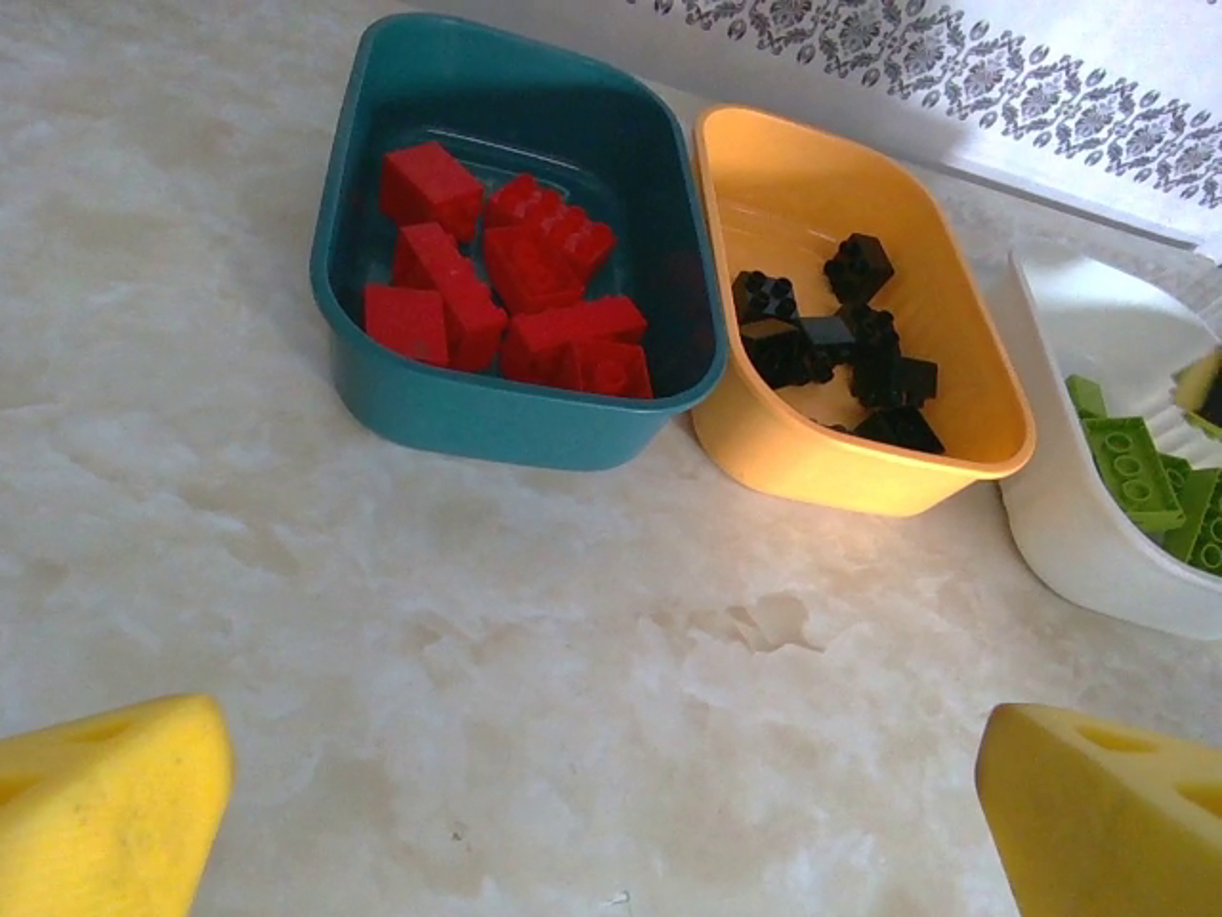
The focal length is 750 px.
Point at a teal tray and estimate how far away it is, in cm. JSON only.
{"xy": [510, 104], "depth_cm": 41.4}
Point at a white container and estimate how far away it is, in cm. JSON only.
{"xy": [1072, 314], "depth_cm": 50.2}
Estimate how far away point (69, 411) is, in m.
0.272
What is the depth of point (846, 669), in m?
0.321
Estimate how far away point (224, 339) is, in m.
0.311
